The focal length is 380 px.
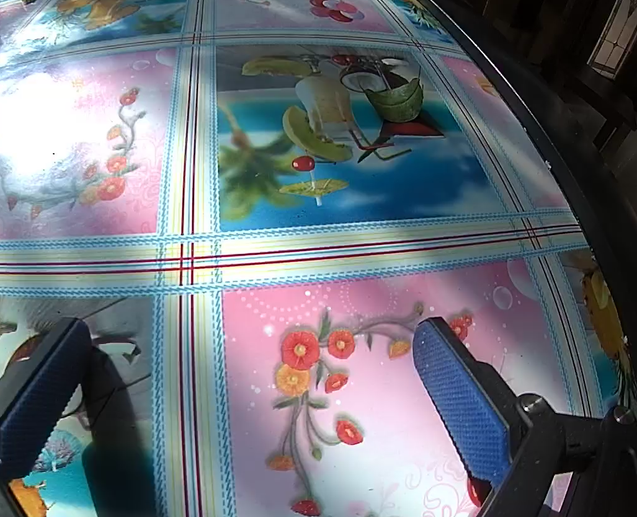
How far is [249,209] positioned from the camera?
136 mm

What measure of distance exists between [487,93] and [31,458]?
0.883ft

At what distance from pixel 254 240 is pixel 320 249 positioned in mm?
23

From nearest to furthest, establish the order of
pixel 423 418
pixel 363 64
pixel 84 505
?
pixel 84 505 → pixel 423 418 → pixel 363 64

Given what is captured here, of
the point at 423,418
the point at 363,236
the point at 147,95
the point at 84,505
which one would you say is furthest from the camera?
the point at 147,95

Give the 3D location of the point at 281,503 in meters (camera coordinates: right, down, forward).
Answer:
(-0.007, 0.069, 0.091)

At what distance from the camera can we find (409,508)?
9.4 centimetres

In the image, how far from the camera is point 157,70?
0.171 m

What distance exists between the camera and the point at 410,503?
95 millimetres

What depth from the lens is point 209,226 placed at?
0.429ft

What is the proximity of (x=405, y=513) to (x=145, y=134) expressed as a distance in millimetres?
175

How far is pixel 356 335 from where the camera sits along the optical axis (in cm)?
12.0

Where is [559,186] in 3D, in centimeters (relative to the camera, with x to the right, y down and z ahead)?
(13.4, -3.4, 17.6)

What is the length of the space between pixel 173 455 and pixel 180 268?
61 millimetres

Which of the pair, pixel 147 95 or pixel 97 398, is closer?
pixel 97 398

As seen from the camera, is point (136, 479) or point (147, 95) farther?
point (147, 95)

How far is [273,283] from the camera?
0.406ft

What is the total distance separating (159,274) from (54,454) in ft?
0.230

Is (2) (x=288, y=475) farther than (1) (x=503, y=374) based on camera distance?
No

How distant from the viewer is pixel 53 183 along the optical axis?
0.127m

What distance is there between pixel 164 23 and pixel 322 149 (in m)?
0.150

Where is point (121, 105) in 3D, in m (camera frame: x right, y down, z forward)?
(-0.094, -0.073, 0.155)

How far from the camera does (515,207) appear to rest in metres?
0.160
